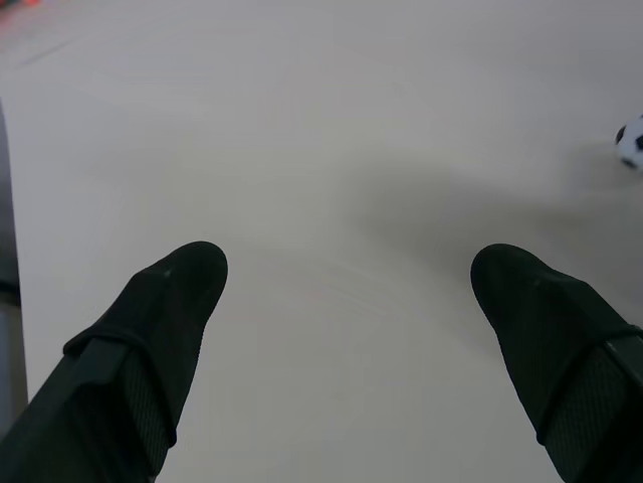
[request] The ball located at (631, 143) — depth (centimetres)? Just the number.
[reply] 14.9
[request] Estimate the camera's range to pixel (518, 315). Measure in centimetres. Just the number.
[reply] 8.2
[request] Please give distance of pixel (548, 384) from the ball located at (631, 143). Measure in centimetres. Just the number.
[reply] 12.6
[request] Camera-to-pixel (30, 70) range (centimetres)? Just the number.
[reply] 36.9
[request] I want to know how far pixel (561, 277) is from pixel (30, 70). Measure in centimetres. Just the number.
[reply] 46.7
[request] Depth of pixel (561, 277) from the viewer (centimetres)? Just the number.
[reply] 7.5
[request] Pixel (548, 384) is how far from the camera (centimetres)? Just the number.
[reply] 7.2
